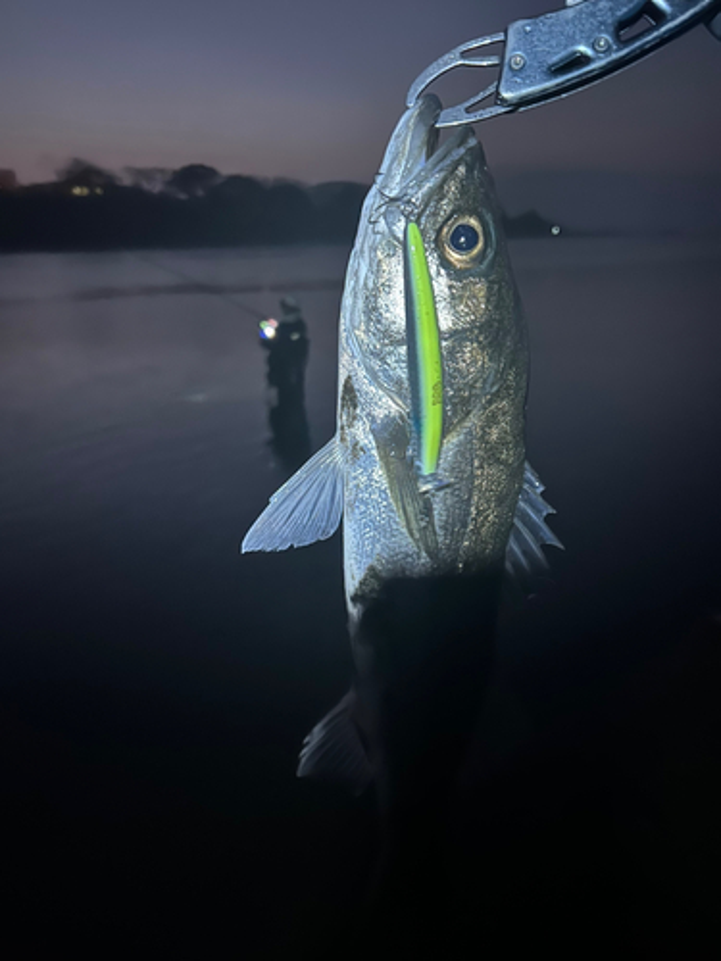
Please tell me how long the green glowing lure is. Measure in mm. 125 millimeters.
